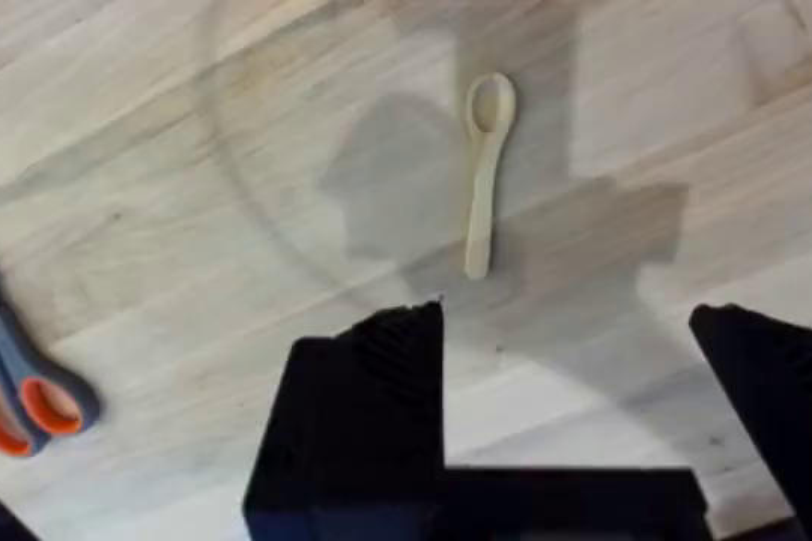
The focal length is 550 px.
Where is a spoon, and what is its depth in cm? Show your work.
Location: (484, 166)
Opposite edges: (489, 269), (491, 73)
Size in the image = sqrt((491 - 489)^2 + (269 - 73)^2) = 196 px
Physical size: about 10.7 cm
Depth = focal length * physical size / size in the image = 550 * 10.7 / 196 = 30.0 cm
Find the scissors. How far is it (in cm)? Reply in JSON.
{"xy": [12, 383], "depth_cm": 33.9}
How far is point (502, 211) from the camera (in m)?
0.305
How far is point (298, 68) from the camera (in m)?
0.278
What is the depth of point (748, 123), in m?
0.285
